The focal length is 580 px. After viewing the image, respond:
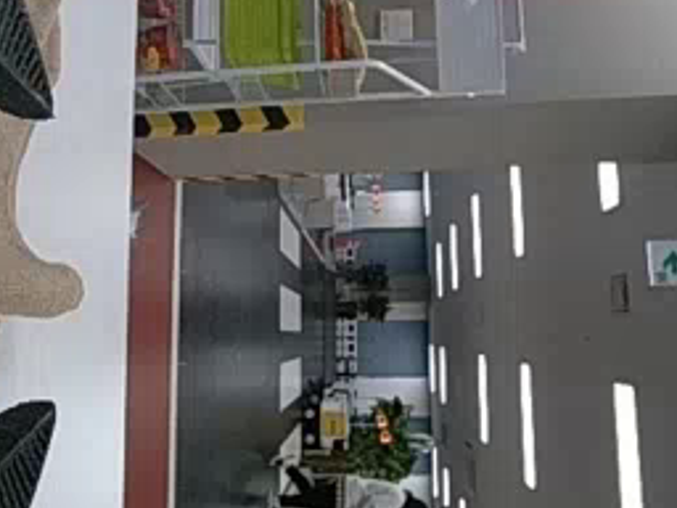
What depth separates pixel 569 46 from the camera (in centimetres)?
217.7

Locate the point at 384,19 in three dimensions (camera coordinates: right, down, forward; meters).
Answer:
(0.173, -0.902, 2.239)

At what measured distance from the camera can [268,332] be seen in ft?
19.112

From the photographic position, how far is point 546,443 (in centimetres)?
566.3

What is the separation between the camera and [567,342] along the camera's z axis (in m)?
5.084

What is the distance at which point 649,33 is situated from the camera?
216.9cm

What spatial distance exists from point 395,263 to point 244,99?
7.980m

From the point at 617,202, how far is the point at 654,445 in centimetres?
154.4

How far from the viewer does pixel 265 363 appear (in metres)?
5.666

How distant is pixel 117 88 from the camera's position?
536 millimetres

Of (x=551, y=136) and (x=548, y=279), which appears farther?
(x=548, y=279)

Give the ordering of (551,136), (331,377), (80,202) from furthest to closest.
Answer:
(331,377) > (551,136) > (80,202)

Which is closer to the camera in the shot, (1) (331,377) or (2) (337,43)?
(2) (337,43)

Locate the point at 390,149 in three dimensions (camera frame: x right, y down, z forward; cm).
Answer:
(22.4, -46.9, 261.5)

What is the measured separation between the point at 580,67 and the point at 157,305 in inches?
82.24

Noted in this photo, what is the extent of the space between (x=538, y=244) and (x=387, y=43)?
4.082 meters

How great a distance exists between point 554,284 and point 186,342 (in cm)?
353.5

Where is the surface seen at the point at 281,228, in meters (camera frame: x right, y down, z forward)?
(-0.701, -0.304, 6.926)

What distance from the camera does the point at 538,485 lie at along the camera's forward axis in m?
5.930

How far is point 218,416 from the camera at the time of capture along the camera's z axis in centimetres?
387.2

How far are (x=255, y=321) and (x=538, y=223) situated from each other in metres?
2.913

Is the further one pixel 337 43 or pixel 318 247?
pixel 318 247

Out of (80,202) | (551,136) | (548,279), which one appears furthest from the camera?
(548,279)
